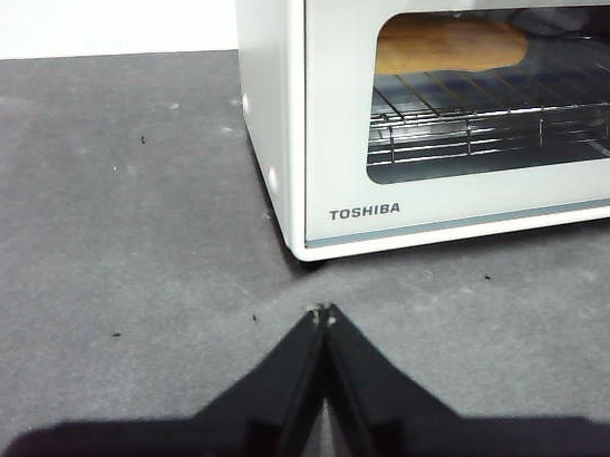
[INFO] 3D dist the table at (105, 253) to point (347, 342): 26.3 cm
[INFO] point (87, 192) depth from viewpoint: 39.0 cm
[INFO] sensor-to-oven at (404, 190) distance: 27.5 cm
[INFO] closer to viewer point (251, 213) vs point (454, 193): point (454, 193)
